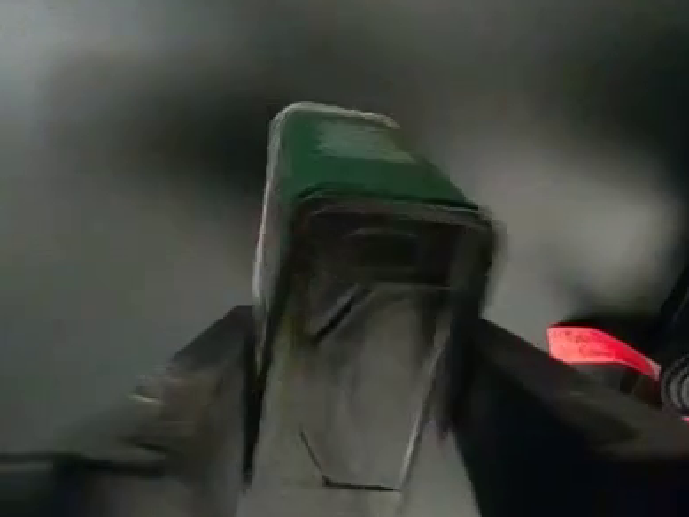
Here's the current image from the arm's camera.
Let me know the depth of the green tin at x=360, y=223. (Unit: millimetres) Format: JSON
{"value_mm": 79}
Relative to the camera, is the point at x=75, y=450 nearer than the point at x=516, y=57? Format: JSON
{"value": true}
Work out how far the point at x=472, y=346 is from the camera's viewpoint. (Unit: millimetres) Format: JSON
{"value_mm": 91}
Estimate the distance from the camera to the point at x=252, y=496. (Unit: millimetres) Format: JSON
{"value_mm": 94}
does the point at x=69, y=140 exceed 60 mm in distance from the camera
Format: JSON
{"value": true}
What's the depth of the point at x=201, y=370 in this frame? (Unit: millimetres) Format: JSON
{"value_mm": 76}
